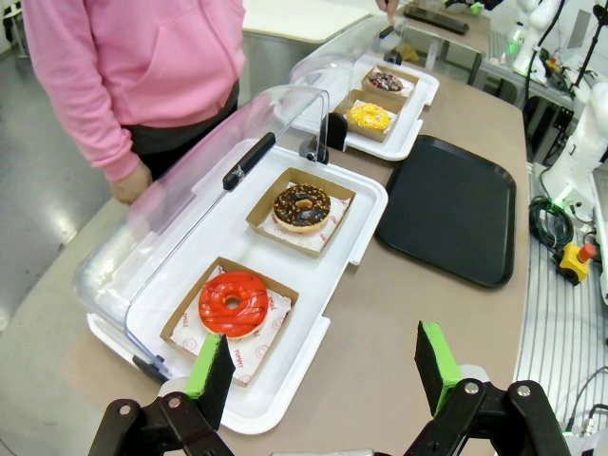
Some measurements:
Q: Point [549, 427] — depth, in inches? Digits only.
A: 2.6
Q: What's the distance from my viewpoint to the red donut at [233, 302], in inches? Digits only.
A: 17.4
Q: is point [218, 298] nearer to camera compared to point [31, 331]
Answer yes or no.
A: Yes
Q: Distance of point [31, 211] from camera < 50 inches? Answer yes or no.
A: No
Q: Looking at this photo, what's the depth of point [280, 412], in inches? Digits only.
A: 14.3
